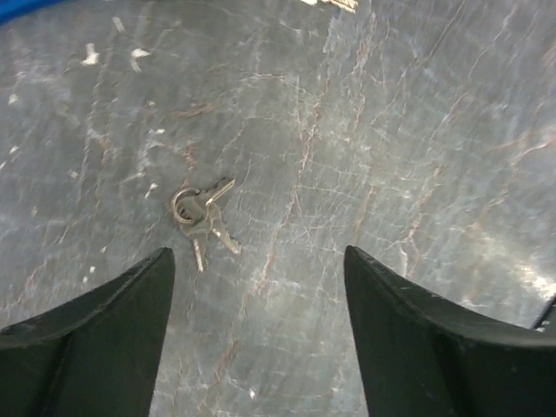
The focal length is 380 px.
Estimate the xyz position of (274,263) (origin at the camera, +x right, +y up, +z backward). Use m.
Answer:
(-0.003, -0.035, -0.236)

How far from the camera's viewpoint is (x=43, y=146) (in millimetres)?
197

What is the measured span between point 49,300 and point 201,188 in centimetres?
11.0

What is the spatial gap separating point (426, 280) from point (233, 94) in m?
0.178

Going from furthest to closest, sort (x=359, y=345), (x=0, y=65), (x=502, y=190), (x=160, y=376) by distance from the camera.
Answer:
(x=502, y=190), (x=160, y=376), (x=0, y=65), (x=359, y=345)

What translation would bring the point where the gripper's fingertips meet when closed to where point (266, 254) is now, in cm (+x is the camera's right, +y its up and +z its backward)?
(0.0, -1.0, -8.5)

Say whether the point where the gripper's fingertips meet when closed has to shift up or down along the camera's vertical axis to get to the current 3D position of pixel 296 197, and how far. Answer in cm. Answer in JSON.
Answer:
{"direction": "up", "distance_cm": 2.6}

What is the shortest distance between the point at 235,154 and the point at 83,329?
158 mm

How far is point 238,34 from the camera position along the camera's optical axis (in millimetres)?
208

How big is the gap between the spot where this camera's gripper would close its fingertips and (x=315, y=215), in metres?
0.094

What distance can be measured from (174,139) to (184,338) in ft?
0.402

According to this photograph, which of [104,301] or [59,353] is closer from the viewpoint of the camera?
[59,353]

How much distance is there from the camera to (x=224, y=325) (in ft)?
0.777

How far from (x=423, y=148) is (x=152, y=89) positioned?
16.9 centimetres

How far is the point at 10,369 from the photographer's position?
5.0cm

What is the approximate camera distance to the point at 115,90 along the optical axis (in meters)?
0.200

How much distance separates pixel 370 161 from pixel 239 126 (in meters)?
0.085

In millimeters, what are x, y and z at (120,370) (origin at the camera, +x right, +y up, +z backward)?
(-38, -39, -89)

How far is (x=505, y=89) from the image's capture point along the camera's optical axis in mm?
248

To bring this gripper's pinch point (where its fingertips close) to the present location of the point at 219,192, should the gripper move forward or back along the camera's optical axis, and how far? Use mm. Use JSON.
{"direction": "forward", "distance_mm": 69}

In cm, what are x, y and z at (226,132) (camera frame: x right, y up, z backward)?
(-3.0, 4.4, -21.6)

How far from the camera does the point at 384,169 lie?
241 millimetres

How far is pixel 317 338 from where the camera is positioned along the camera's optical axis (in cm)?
25.2

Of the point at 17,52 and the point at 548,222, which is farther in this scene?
the point at 548,222

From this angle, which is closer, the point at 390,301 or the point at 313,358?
the point at 390,301

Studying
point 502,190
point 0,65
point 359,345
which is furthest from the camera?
point 502,190

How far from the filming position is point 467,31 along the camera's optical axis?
236 mm
